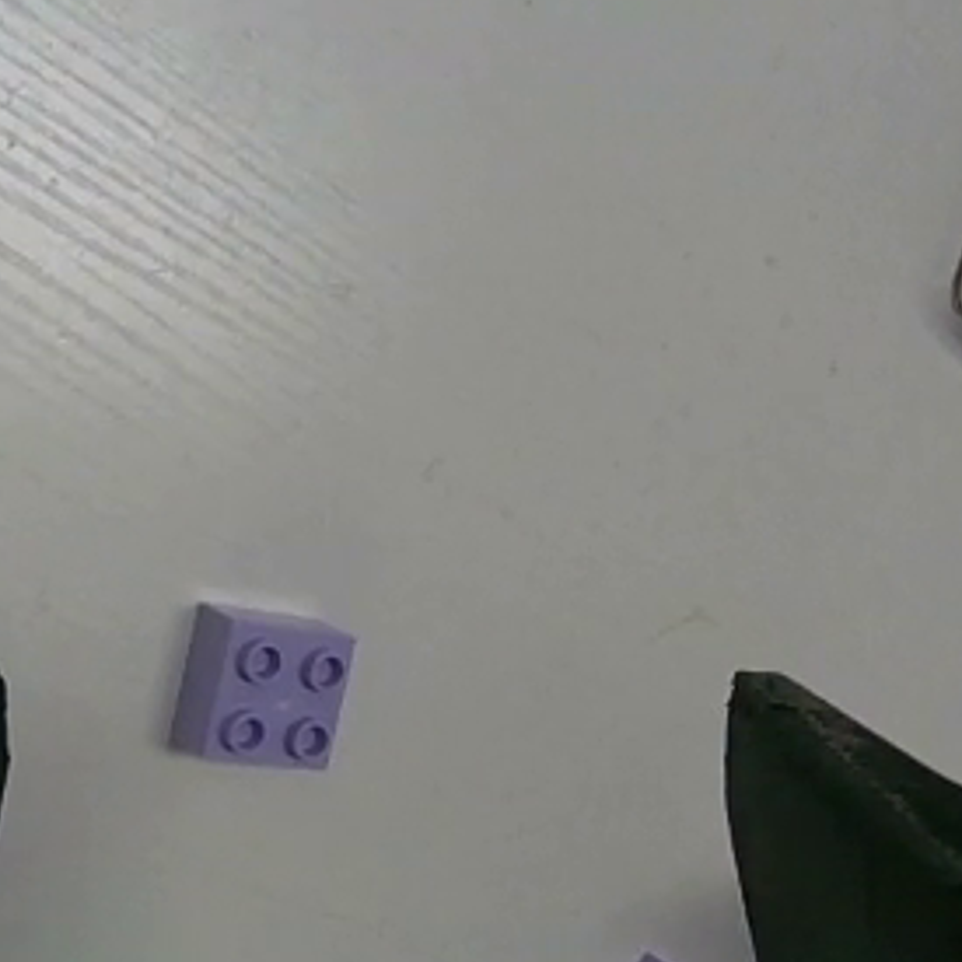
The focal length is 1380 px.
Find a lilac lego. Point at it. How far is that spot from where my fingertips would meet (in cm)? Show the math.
Where the fingertips would meet: at (358, 700), depth ~ 14.9 cm
Lilac lego: at (267, 673), depth ~ 29.9 cm
Forward = object depth - fingertip depth = 29.9 - 14.9 = 15.0 cm
Right of the fingertips ~ -2.5 cm
Down from the fingertips ~ 1.1 cm
Distance = sqrt(forward**2 + right**2 + down**2) = sqrt(15.0**2 + (-2.5)**2 + 1.1**2) = 15.2 cm
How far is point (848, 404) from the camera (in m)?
0.41
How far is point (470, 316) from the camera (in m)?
0.34
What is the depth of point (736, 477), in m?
0.39
